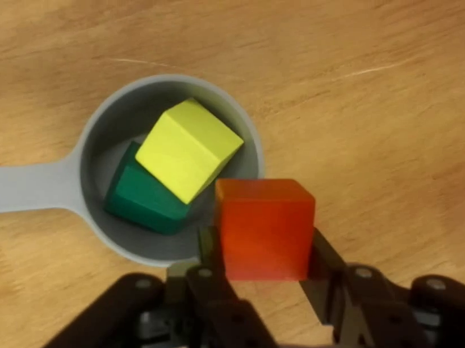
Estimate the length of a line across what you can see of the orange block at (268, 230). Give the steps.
Physical size ≈ 3.4 cm
Endpoints: (218, 230), (314, 230)
Size in the image = 314 − 218 = 96 px
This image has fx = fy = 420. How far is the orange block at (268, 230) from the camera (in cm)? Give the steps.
Distance = focal length × physical size ÷ size in the image = 420 × 3.4 ÷ 96 = 14.9 cm
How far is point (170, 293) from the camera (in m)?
0.12
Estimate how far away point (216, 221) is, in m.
0.16
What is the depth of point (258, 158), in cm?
19.2
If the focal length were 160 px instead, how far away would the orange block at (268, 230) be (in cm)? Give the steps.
Distance = focal length × physical size ÷ size in the image = 160 × 3.4 ÷ 96 = 5.7 cm
